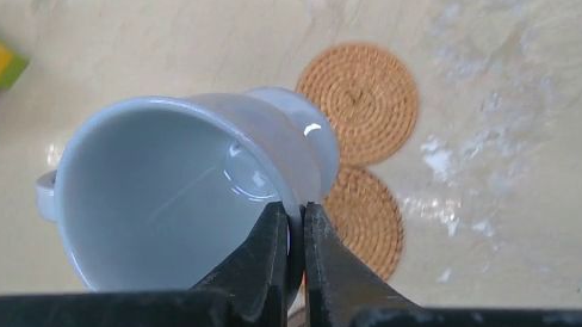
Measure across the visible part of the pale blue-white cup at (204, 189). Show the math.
True size ≈ 12.0 cm
Opposite edges: (39, 201), (332, 180)
Size in pixels = √((332 - 39)² + (201 - 180)²) = 294 px
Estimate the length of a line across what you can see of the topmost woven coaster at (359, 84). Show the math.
True size ≈ 9.9 cm
Opposite edges: (332, 47), (395, 151)
Size in pixels = √((395 - 332)² + (151 - 47)²) = 122 px
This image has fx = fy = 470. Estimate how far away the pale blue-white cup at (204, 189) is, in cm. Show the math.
Depth = focal length × true size / size in pixels = 470 × 12.0 / 294 = 19.2 cm
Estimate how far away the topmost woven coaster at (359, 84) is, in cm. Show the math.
Depth = focal length × true size / size in pixels = 470 × 9.9 / 122 = 38.1 cm
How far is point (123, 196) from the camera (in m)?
0.17
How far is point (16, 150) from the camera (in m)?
0.41
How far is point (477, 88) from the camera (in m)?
0.38
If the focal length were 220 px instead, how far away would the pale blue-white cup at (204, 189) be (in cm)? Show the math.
Depth = focal length × true size / size in pixels = 220 × 12.0 / 294 = 9.0 cm
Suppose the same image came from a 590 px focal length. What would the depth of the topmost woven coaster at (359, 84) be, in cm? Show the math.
Depth = focal length × true size / size in pixels = 590 × 9.9 / 122 = 47.9 cm
